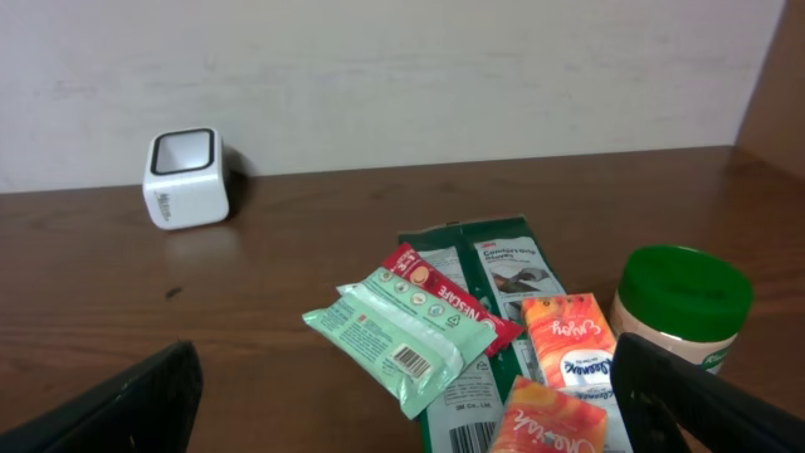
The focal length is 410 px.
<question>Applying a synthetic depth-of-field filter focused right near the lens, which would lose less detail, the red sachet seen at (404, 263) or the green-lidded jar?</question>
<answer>The green-lidded jar</answer>
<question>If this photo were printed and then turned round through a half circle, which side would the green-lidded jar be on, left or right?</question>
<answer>Left</answer>
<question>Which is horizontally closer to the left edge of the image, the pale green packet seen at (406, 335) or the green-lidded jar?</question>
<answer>The pale green packet</answer>
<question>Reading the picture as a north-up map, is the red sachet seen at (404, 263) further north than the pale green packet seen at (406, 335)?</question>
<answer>Yes</answer>
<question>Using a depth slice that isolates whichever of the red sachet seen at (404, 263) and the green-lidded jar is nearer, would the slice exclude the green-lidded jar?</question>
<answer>No</answer>
